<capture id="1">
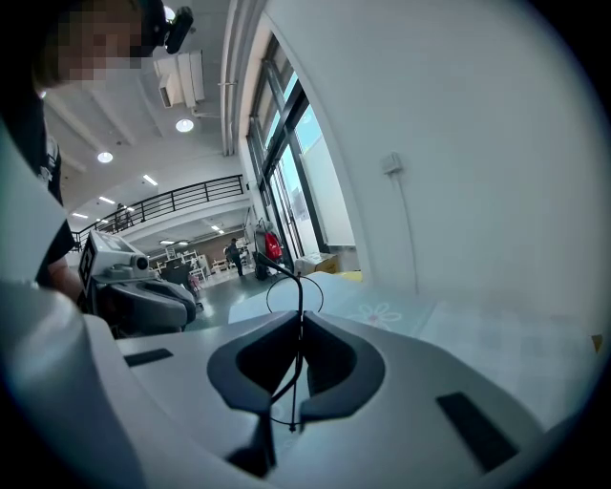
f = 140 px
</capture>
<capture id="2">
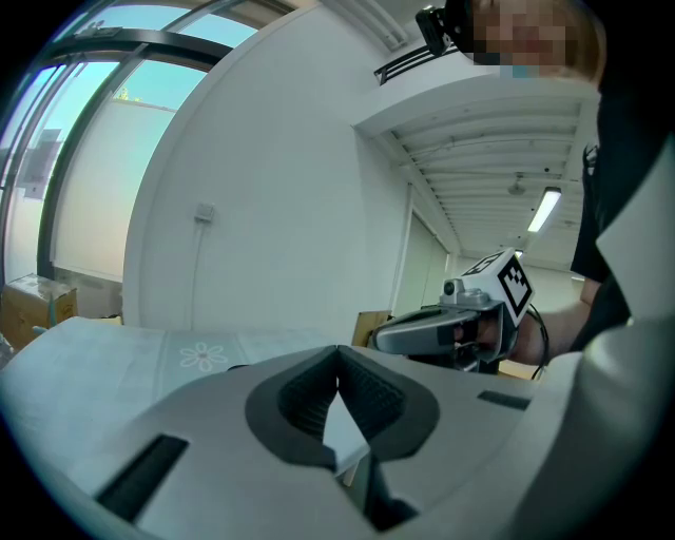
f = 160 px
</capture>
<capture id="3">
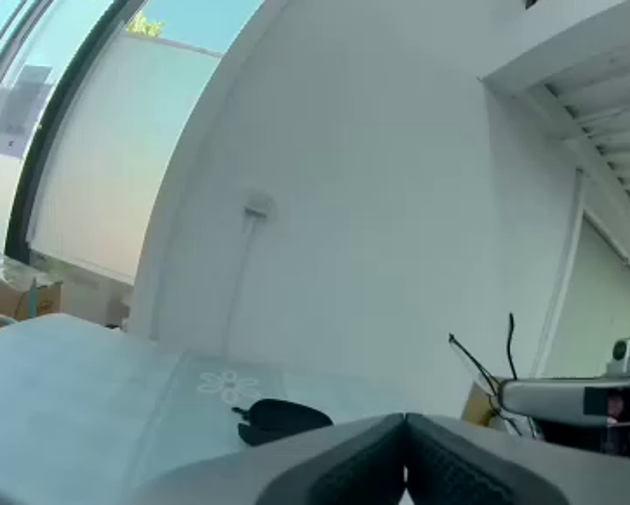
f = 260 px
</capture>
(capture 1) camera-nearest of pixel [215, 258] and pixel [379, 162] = pixel [379, 162]
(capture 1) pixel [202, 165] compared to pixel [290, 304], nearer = pixel [290, 304]
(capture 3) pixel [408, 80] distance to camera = 1.13 m
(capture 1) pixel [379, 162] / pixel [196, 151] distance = 6.07 m
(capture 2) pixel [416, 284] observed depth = 2.54 m
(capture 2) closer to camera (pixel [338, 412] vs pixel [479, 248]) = pixel [338, 412]
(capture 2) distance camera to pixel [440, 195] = 2.12 m
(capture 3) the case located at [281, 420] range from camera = 0.47 m
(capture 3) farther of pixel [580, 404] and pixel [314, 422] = pixel [314, 422]
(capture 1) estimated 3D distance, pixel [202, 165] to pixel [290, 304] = 5.75 m
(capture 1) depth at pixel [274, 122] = 2.43 m
